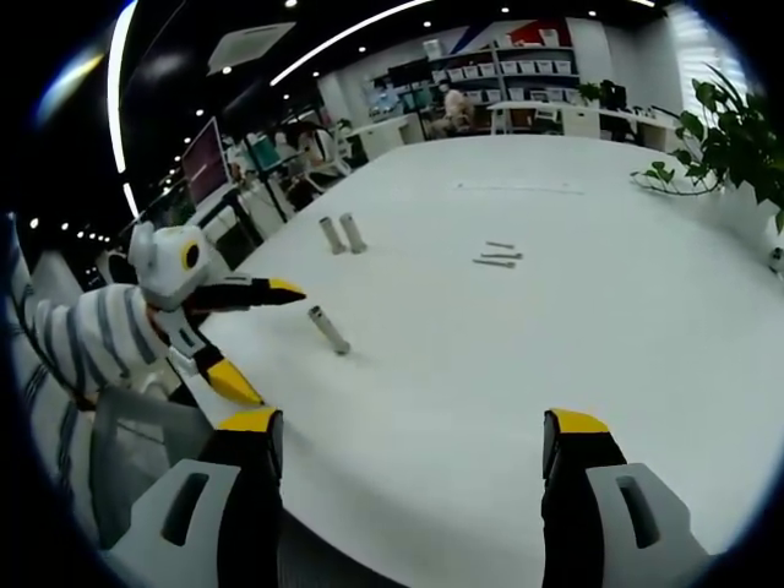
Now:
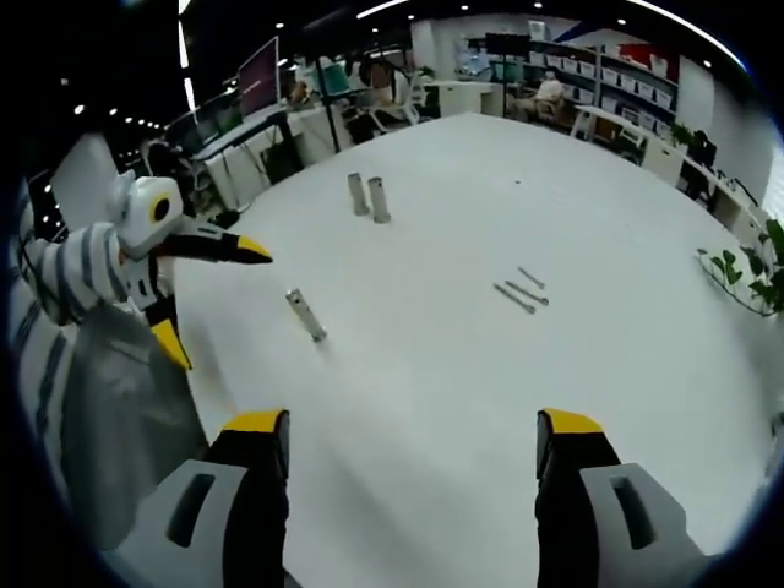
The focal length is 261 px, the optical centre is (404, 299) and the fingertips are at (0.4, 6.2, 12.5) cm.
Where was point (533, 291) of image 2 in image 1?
[506, 252]
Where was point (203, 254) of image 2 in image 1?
[234, 303]
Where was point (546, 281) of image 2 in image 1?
[514, 242]
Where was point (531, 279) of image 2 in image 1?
[501, 246]
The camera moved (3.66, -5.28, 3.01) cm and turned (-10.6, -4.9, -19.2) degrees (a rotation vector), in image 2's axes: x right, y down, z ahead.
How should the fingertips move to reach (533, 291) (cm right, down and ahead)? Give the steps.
Same point in image 1: (506, 252)
Lens distortion: small
With the camera's turn undone = (506, 252) rotated by (10.6, 4.9, 19.2) degrees = (556, 242)
Parallax in y = 242 − 291 = -49 px
Pixels from centre = 242 − 299 = -57 px
Depth = (focal length × move down − pixels from centre × move ahead) ÷ parallax = (261 × (-5.28) − (-57) × 3.01) ÷ (-49) = (-1378.08 − (-171.57)) ÷ (-49) = -1206.51 ÷ (-49) = 24.6 cm
Right of the camera ≈ 13.3 cm
Down from the camera ≈ -0.8 cm
Offset = (right, down, depth) − fingertips = (13.3, -0.8, 24.6) − (0.4, 6.2, 12.5) = (12.9, -7.0, 12.1) cm
If I closed now, would that point be between the fingertips? no
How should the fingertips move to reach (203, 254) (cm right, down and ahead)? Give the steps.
Same point in image 1: (234, 303)
Lens distortion: too large to triangulate
Depth by eye ≈ 22.1 cm
Right of the camera ≈ -22.1 cm
Down from the camera ≈ -5.0 cm
Offset = (right, down, depth) − fingertips = (-22.1, -5.0, 22.1) − (0.4, 6.2, 12.5) = (-22.5, -11.2, 9.6) cm
If I closed now, would that point be between the fingertips? no
